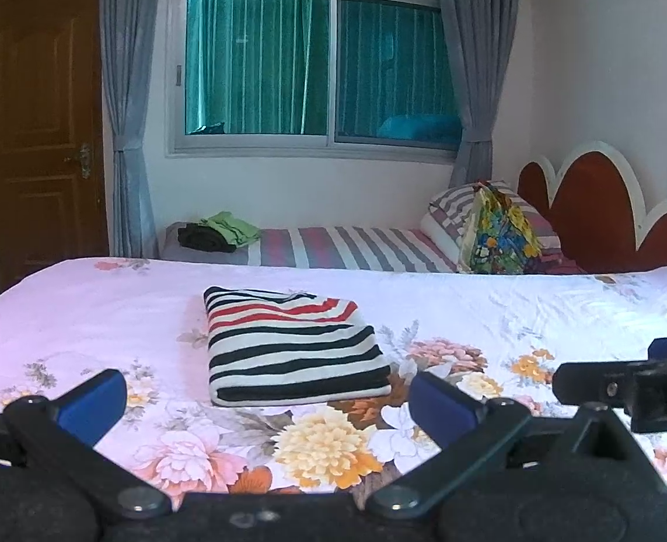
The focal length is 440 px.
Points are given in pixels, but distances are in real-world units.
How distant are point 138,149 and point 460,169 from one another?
163.6 cm

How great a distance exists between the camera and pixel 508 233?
1.688m

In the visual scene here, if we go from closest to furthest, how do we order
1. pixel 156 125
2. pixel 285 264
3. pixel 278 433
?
pixel 278 433
pixel 285 264
pixel 156 125

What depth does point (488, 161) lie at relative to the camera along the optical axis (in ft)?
7.219

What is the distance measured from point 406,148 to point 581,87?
0.994 m

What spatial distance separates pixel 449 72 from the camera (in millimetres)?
2136

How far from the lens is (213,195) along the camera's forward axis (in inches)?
81.61

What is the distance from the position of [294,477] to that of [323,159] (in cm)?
191.7

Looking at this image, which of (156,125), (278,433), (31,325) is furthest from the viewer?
(156,125)

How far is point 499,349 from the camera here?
0.613 metres

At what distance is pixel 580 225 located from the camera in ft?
5.702

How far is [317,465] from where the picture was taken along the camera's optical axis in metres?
0.376

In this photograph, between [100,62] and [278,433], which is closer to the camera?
[278,433]

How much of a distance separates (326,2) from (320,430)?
7.082 feet

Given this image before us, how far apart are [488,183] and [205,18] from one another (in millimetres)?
1623

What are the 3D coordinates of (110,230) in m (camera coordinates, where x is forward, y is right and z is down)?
(1.931, -1.096, -0.202)

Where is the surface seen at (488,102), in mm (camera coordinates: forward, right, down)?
(2092, 851, -885)

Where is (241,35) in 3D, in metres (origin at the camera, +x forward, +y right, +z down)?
(1.924, -0.433, -1.199)

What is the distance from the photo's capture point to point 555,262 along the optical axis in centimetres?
167.4

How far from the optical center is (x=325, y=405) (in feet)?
1.522

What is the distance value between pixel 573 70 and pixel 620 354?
5.718 feet

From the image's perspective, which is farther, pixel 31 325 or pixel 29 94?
pixel 29 94

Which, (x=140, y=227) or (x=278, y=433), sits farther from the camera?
(x=140, y=227)
